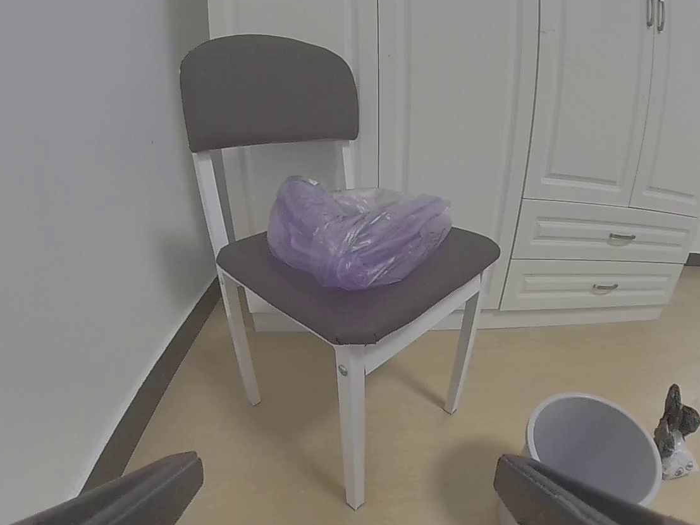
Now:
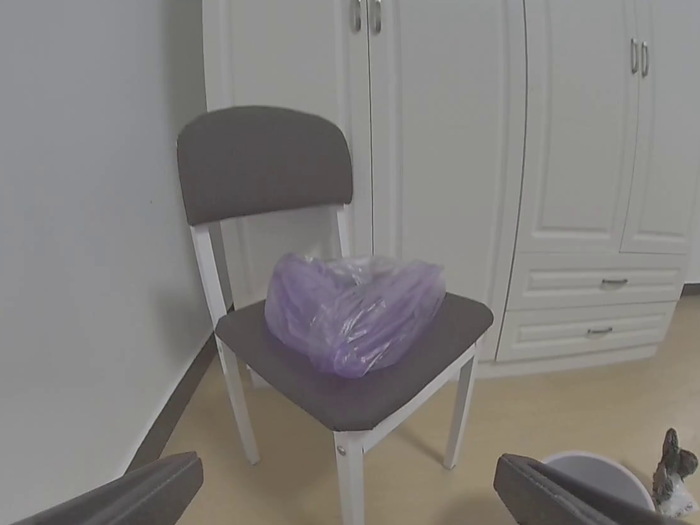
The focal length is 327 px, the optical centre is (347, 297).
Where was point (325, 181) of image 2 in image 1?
[331, 113]
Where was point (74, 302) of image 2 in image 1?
[74, 237]
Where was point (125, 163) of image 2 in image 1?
[126, 102]
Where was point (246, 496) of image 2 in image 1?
[246, 435]
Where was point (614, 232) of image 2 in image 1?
[624, 185]
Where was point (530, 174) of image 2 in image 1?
[541, 119]
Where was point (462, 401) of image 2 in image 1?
[464, 348]
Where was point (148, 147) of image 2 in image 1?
[149, 87]
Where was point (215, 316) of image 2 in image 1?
[217, 246]
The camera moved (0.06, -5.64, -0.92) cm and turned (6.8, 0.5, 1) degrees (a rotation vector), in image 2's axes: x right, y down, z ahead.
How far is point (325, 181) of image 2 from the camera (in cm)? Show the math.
Match in image 1: (331, 113)
Lens distortion: too large to triangulate
Depth by eye: about 67.6 cm
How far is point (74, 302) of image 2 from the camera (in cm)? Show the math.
Match in image 1: (74, 237)
Lens distortion: too large to triangulate
Depth by eye: about 53.4 cm
